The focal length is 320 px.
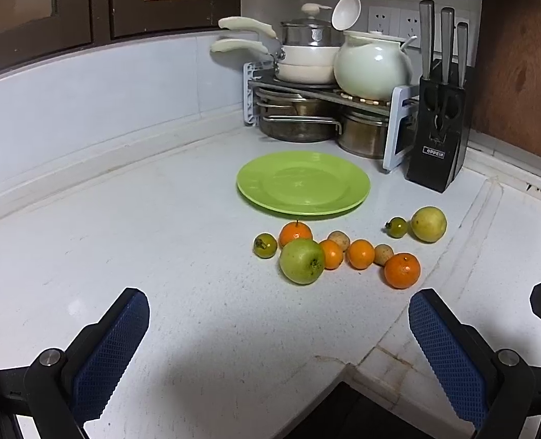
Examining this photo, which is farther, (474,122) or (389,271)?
(474,122)

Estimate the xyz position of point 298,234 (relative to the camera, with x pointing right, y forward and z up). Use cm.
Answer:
(3.3, 38.1, -1.9)

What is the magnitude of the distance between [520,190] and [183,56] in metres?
0.81

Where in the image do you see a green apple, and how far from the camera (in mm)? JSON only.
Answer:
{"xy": [301, 260], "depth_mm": 331}

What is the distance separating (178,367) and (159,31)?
681 millimetres

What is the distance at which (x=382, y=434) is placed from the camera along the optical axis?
0.784 feet

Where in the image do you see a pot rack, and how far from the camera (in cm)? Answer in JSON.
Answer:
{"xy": [324, 93], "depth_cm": 60.4}

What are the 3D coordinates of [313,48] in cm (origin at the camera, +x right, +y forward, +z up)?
(9.2, 60.7, 36.9)

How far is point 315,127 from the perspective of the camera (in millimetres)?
691

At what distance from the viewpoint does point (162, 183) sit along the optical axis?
21.70 inches

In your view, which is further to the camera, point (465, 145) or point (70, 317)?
point (465, 145)

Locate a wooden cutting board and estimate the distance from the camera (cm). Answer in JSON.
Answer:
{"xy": [534, 63], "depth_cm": 39.6}

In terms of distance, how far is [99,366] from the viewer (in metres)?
0.07

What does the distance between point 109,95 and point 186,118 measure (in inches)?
7.99

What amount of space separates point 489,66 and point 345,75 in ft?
1.03

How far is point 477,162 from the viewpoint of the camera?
59.7 cm

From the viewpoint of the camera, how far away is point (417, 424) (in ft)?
0.73

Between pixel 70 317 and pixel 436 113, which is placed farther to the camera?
pixel 436 113

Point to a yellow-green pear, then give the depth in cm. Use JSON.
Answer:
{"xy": [428, 224], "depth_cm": 38.7}

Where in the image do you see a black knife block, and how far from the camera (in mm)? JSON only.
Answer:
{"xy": [439, 130], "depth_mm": 484}

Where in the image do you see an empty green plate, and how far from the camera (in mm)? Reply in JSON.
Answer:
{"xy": [303, 181], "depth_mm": 547}

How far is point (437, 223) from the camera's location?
1.258ft

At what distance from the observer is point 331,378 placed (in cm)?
25.3
